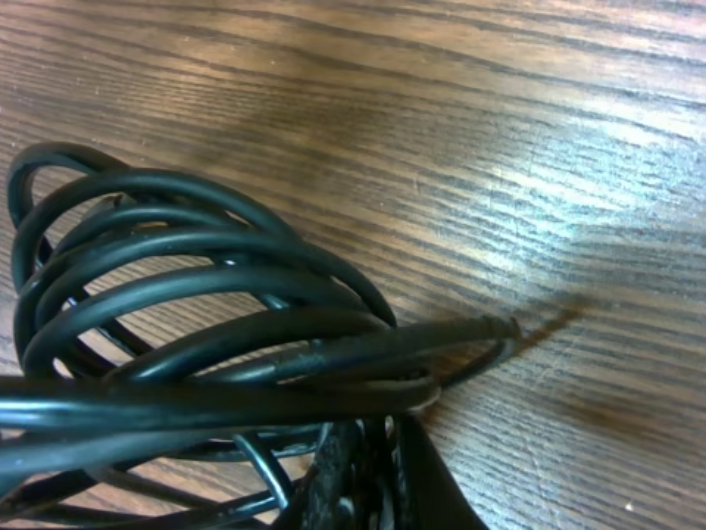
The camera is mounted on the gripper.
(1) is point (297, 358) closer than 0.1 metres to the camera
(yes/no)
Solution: yes
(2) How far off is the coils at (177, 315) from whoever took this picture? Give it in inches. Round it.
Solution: about 7 inches
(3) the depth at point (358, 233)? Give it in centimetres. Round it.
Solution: about 15 centimetres
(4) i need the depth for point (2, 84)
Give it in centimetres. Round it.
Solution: about 23 centimetres
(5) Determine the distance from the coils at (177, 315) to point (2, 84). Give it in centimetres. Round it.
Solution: about 15 centimetres
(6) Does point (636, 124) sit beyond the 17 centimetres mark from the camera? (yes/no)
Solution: no
